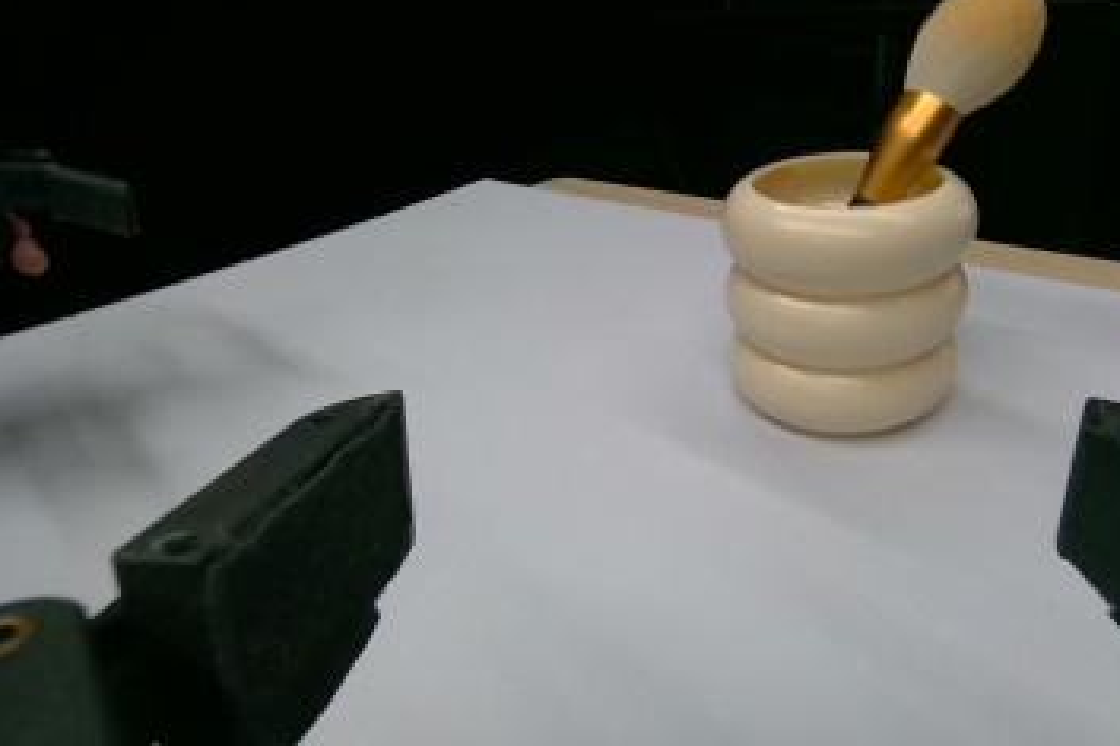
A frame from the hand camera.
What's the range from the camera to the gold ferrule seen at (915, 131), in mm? 276 millimeters or so.
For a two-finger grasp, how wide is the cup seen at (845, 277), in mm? The cup seen at (845, 277): about 95 millimeters.
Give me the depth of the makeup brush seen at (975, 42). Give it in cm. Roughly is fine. Roughly 26 centimeters from the viewpoint.
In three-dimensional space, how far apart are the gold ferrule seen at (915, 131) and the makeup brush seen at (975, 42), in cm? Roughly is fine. It's about 4 centimeters.
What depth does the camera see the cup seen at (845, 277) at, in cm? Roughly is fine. 25 centimeters.
